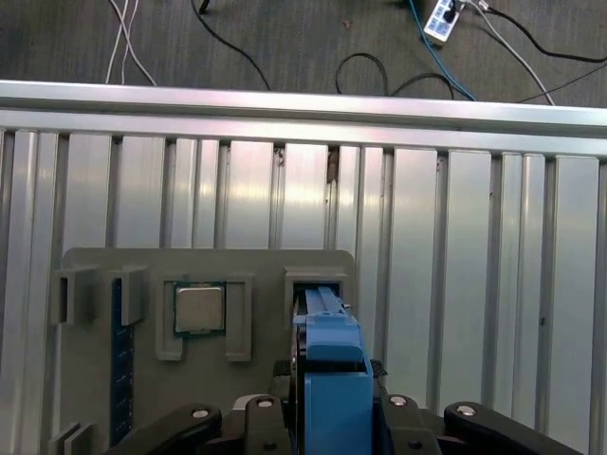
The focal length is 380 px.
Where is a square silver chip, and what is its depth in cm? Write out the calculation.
Location: (199, 303)
Edges: (175, 309), (224, 309)
Size in pixels = 224 - 175 = 49 px
True size ≈ 3.2 cm
Depth = focal length * true size / size in pixels = 380 * 3.2 / 49 = 24.8 cm
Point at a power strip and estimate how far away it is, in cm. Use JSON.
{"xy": [437, 30], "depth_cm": 110.4}
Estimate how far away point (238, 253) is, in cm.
26.4
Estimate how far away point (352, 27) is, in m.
1.119
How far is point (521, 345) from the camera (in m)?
0.272
